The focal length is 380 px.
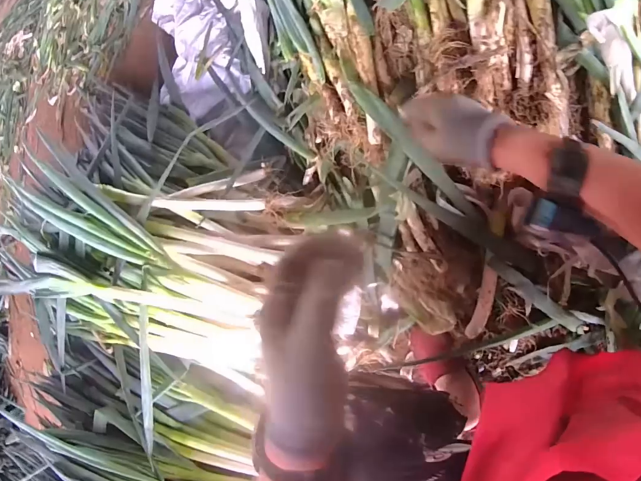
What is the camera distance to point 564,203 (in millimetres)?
293

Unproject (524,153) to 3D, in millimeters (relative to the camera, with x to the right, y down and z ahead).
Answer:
(188, -80, 306)

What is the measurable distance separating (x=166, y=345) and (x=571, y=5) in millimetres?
910

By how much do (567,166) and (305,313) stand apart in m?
0.257

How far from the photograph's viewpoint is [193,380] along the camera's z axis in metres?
0.731

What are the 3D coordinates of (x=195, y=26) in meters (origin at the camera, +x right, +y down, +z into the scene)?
(-0.391, -0.576, 0.908)

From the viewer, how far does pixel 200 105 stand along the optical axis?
896 millimetres

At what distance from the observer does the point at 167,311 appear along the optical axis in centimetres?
70.5

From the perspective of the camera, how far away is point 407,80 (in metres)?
0.545

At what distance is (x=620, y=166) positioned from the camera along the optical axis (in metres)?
0.248

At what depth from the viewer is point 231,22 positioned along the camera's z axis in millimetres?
861

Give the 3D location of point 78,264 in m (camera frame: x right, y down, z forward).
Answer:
(-0.537, 0.067, 0.702)

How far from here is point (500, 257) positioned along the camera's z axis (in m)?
0.574

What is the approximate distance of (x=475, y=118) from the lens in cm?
35.1
